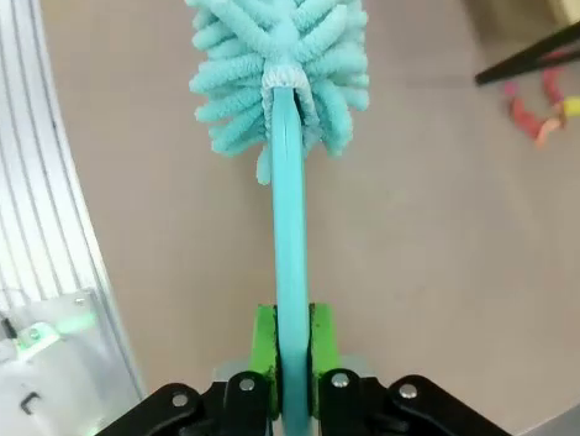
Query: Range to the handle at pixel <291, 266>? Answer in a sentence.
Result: The handle at pixel <291, 266> has a depth from the camera of 12.6 centimeters.
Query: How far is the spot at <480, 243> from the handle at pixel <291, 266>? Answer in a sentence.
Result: The straight-line distance between the spot at <480, 243> and the handle at pixel <291, 266> is 34.3 centimeters.
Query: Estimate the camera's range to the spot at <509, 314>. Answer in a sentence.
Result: The distance from the camera to the spot at <509, 314> comes out to 42.1 centimeters.
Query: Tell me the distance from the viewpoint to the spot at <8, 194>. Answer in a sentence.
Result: Along the camera's viewing axis, the spot at <8, 194> is 51.9 centimeters out.
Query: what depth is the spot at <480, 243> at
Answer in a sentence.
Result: Along the camera's viewing axis, the spot at <480, 243> is 41.2 centimeters out.
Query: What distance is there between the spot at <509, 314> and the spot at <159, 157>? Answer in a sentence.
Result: A straight line from the spot at <509, 314> to the spot at <159, 157> would be 38.4 centimeters long.
